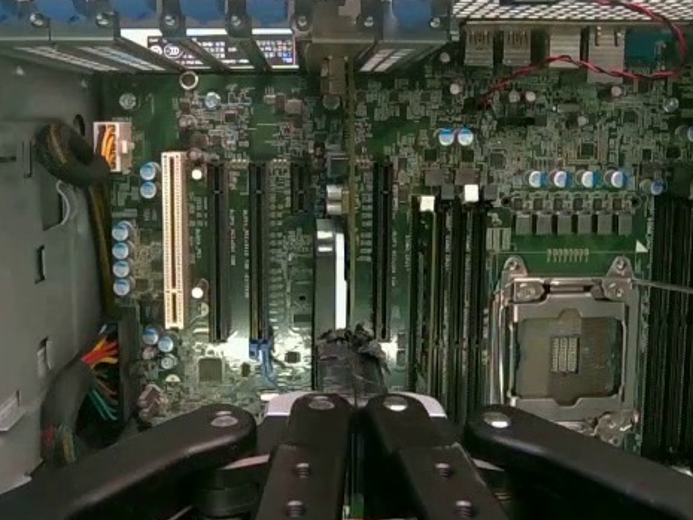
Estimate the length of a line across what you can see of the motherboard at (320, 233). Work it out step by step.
Real size ~ 27.7 cm
Endpoints: (112, 230), (667, 240)
Size in pixels = sqrt((667 - 112)**2 + (240 - 230)**2) = 555 px
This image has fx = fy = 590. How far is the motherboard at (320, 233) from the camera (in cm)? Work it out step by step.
Distance from the camera = focal length * real size / size in pixels = 590 * 27.7 / 555 = 29.4 cm
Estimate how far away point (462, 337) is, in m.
0.298
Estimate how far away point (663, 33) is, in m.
0.279
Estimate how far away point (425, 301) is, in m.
0.297
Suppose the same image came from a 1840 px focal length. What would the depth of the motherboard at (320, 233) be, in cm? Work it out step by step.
Distance from the camera = focal length * real size / size in pixels = 1840 * 27.7 / 555 = 91.8 cm
